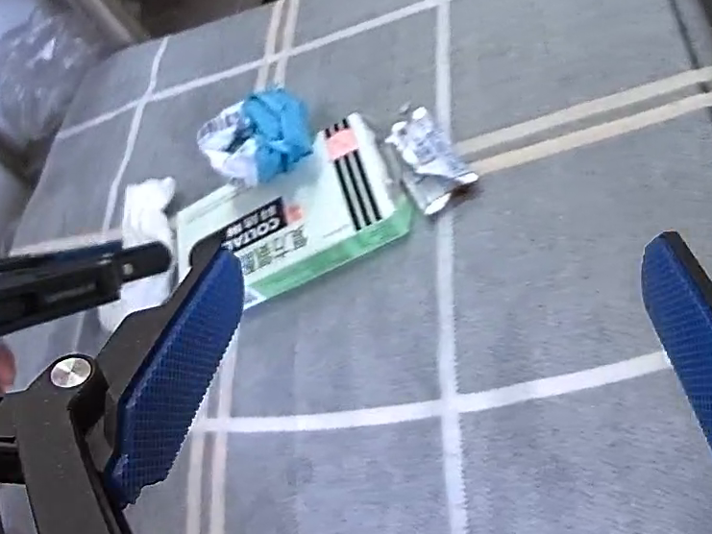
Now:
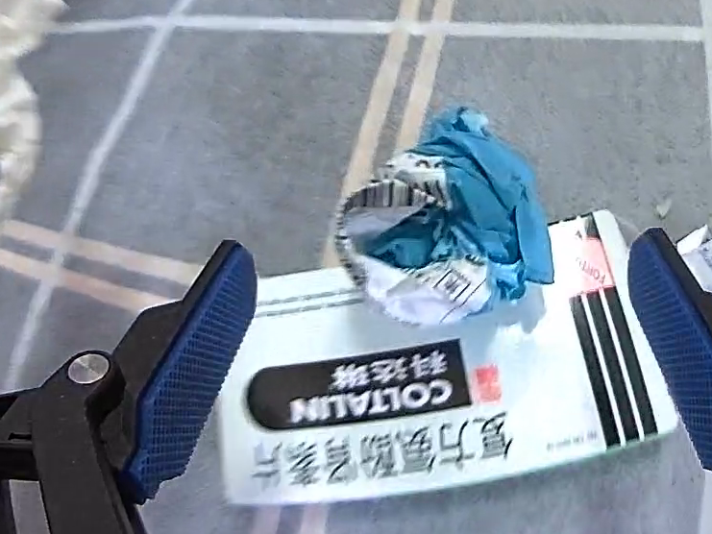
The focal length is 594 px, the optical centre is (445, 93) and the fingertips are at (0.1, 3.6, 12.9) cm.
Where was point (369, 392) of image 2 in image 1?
[242, 234]
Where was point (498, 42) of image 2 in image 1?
[316, 50]
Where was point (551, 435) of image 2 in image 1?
[326, 230]
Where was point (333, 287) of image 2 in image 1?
[226, 192]
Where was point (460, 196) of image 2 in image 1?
[251, 116]
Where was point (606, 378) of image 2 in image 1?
[353, 196]
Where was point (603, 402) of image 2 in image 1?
[352, 208]
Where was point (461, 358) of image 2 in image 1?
[282, 205]
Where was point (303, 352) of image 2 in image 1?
[213, 228]
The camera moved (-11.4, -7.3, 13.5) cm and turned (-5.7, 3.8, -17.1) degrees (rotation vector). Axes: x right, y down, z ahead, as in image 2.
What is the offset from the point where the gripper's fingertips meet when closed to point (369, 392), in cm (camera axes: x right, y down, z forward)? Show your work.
Same point in image 1: (242, 234)
Lens distortion: too large to triangulate
Estimated depth ≈ 14.6 cm
Right of the camera ≈ -2.1 cm
Down from the camera ≈ 8.1 cm
Offset = (right, down, depth) - fingertips = (-2.1, 8.1, 14.6) - (0.1, 3.6, 12.9) = (-2.2, 4.5, 1.7) cm
Between the fingers? no
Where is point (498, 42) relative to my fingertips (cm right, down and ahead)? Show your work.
Same point in image 1: (316, 50)
Lens distortion: small
Corrected for the turn = (316, 50) rotated by (5.7, -3.8, 17.1) degrees = (300, -54)
Parallax in x = 300 - 498 = -198 px
Pixels from centre = 300 - 445 = -145 px
Depth = (focal length × move right - pixels from centre × move ahead) / parallax = (594 × (-11.4) - (-145) × 13.5) / (-198) = (-6771.6 - (-1957.5)) / (-198) = -4814.1 / (-198) = 24.3 cm
Right of the camera = (x - centre x) × depth / focal length = (498 - 445) × 24.3 / 594 = 2.2 cm
Down from the camera = (y - centre y) × depth / focal length = (42 - 93) × 24.3 / 594 = -2.1 cm
Offset = (right, down, depth) - fingertips = (2.2, -2.1, 24.3) - (0.1, 3.6, 12.9) = (2.1, -5.7, 11.4) cm
Between the fingers? no
